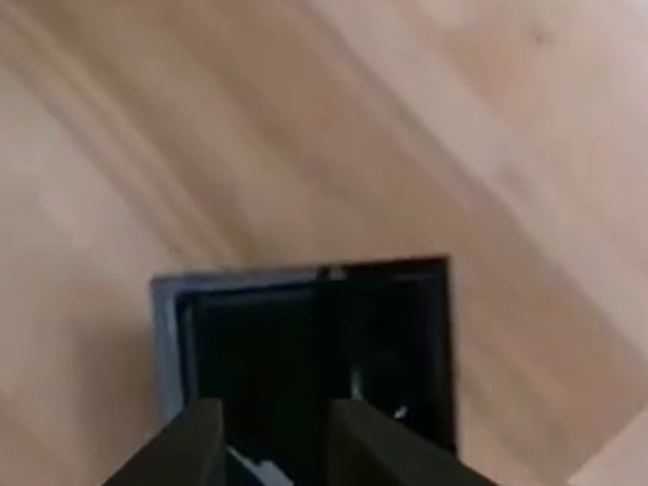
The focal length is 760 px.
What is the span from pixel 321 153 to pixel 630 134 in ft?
0.230

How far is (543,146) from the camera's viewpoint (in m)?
0.181

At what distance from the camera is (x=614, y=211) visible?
0.184 meters

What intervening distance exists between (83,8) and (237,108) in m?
0.041

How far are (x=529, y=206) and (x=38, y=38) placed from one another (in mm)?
117

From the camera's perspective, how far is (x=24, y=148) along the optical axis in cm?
16.4

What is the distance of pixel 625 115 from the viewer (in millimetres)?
184

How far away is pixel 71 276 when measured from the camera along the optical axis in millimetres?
165

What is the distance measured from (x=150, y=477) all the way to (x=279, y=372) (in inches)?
3.14

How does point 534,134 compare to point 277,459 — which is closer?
point 277,459

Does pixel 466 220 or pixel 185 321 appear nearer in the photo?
pixel 185 321

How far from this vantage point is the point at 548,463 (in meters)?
0.181

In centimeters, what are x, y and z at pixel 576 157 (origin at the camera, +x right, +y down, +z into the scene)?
(5.6, -1.9, 18.3)

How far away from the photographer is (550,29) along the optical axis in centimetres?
18.2

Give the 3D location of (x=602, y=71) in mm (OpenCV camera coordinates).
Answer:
(61, -38, 184)

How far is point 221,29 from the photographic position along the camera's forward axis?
17.1 centimetres

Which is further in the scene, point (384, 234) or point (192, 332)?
point (384, 234)

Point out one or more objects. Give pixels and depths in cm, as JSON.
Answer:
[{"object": "square black plate", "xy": [309, 396], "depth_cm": 15.5}]
